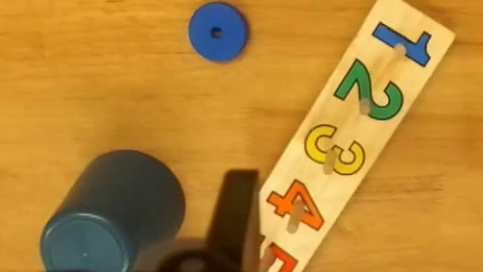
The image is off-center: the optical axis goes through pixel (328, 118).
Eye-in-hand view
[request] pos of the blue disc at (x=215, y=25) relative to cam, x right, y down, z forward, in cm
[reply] [-7.2, -6.1, 46.0]
